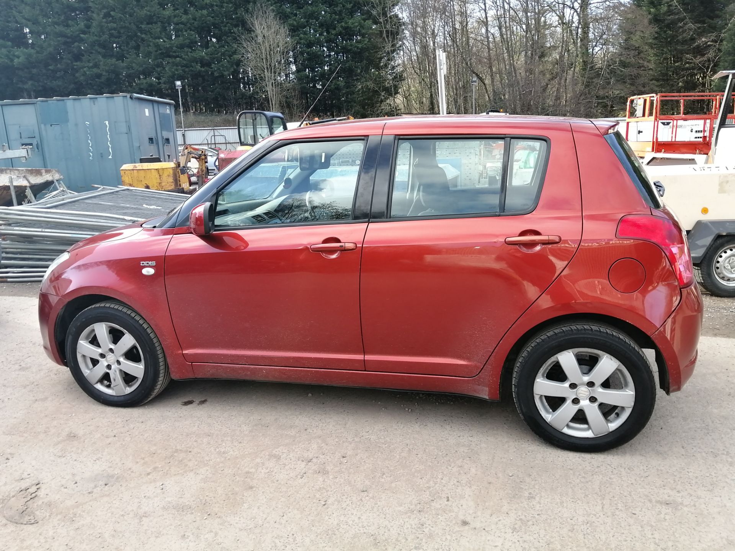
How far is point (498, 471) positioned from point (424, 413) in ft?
2.45

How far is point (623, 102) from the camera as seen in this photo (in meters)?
35.3

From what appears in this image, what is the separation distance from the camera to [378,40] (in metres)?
38.9

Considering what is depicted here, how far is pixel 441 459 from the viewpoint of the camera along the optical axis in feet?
10.3

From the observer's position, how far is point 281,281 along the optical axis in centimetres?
337

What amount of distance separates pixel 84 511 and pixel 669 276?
3.13 meters

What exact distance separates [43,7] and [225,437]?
5299 centimetres

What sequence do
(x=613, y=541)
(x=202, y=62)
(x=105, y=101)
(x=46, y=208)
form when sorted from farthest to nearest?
(x=202, y=62), (x=105, y=101), (x=46, y=208), (x=613, y=541)

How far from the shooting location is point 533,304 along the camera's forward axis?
9.98ft

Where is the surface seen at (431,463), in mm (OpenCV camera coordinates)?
(349, 1025, 3113)

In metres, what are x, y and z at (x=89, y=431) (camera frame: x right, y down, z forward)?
(-1.72, 0.97, 3.55)

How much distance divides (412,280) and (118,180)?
19212 millimetres

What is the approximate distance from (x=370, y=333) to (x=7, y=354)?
3.53 meters

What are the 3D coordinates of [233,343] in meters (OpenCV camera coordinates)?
(-0.84, 0.43, 3.59)

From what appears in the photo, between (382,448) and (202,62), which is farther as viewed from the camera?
(202,62)

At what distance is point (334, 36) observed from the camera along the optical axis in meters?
40.7

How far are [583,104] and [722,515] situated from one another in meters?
33.0

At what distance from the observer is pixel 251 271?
3410 millimetres

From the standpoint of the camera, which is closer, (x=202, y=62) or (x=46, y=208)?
(x=46, y=208)

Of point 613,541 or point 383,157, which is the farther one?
point 383,157

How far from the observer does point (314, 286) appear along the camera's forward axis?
332cm

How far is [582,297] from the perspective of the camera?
9.75 ft

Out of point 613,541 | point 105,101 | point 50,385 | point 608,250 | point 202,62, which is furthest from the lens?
point 202,62
